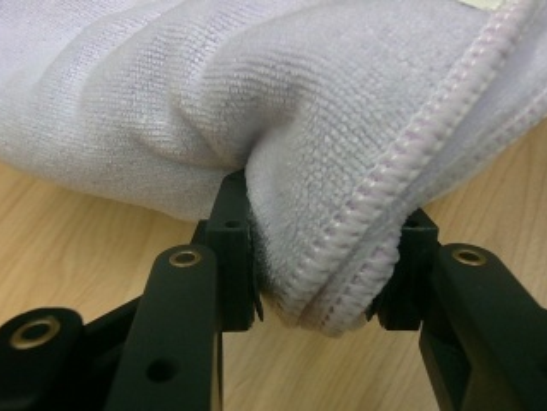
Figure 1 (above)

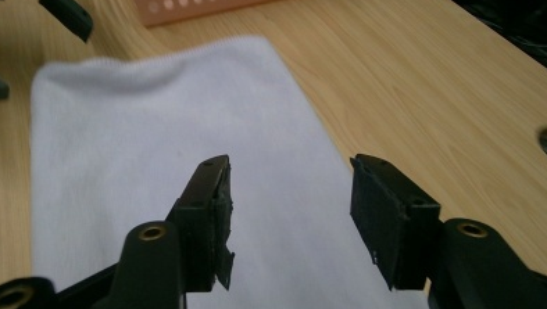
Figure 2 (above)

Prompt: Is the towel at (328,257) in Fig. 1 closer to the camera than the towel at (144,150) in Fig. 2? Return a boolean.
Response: true

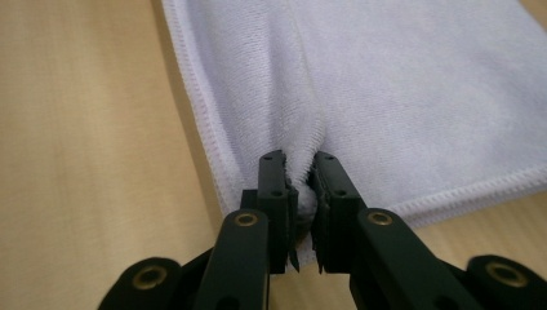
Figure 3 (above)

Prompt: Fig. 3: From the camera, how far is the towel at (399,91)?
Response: approx. 164 mm

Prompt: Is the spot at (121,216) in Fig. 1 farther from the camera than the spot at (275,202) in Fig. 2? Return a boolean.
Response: false

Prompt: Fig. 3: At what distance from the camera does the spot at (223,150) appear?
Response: approx. 109 mm

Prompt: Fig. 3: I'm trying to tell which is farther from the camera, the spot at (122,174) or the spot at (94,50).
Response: the spot at (94,50)

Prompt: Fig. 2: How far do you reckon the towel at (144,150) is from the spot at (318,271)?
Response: approx. 154 mm

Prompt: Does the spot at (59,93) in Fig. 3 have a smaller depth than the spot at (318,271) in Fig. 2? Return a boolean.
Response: true

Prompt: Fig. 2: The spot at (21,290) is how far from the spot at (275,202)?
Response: approx. 169 mm

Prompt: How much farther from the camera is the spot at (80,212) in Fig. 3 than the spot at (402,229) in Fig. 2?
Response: 59 mm

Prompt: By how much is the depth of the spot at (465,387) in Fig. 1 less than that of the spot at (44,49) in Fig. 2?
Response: 213 mm

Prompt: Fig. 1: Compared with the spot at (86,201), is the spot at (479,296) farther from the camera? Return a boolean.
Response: false

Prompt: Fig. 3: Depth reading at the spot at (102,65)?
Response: approx. 159 mm

